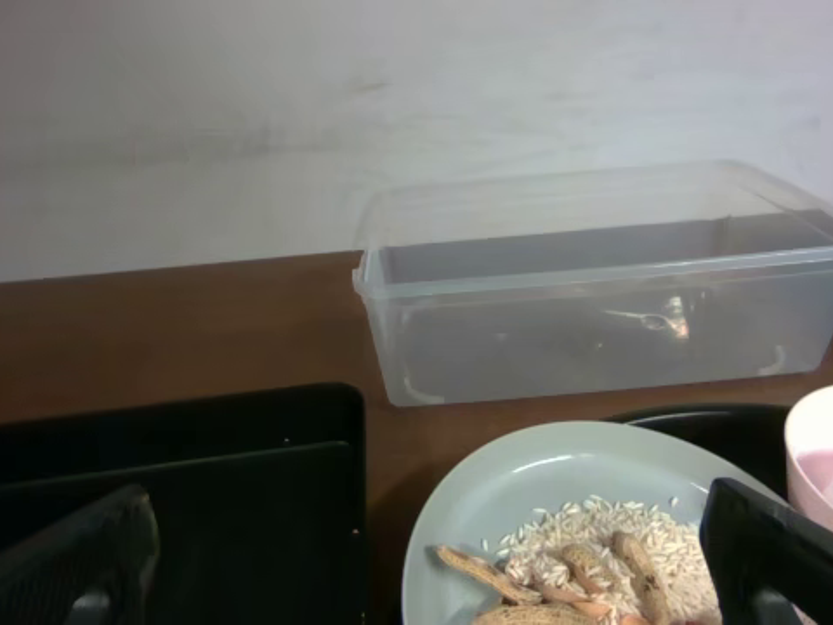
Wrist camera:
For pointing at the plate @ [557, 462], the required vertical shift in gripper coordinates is down.
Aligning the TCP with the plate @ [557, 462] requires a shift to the right.
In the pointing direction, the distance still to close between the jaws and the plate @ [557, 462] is 6.2 inches.
